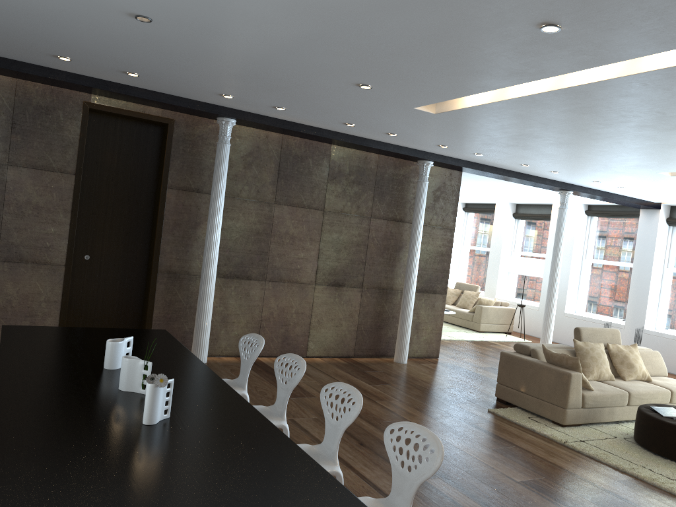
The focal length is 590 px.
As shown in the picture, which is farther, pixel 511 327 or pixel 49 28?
pixel 511 327

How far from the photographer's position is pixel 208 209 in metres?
7.12

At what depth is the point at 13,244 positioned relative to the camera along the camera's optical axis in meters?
6.15

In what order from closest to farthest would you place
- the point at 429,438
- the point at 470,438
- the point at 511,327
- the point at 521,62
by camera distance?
the point at 429,438 → the point at 521,62 → the point at 470,438 → the point at 511,327

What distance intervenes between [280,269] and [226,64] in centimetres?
329

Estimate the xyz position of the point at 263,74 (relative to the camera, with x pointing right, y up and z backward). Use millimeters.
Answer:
(-642, 1550, -5061)

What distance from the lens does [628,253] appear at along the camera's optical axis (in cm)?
1162

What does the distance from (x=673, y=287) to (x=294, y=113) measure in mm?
8143

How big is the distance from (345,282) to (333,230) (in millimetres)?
746

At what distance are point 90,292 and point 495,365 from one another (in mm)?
5915

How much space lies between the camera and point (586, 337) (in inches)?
280

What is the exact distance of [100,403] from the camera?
2852 mm

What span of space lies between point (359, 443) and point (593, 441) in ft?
8.02

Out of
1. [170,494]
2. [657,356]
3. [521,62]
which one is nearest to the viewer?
[170,494]

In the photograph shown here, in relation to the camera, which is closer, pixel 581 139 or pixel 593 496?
pixel 593 496

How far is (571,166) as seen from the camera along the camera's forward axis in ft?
25.7

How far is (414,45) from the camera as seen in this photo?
12.7ft

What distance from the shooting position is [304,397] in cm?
600

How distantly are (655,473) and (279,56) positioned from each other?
4.61m

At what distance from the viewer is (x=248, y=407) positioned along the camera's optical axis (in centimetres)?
308

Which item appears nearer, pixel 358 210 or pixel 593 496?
pixel 593 496

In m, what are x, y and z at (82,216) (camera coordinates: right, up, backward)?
(-2.91, 0.42, -6.67)

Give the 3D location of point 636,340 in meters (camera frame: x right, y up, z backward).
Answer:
(5.25, -1.54, -10.31)
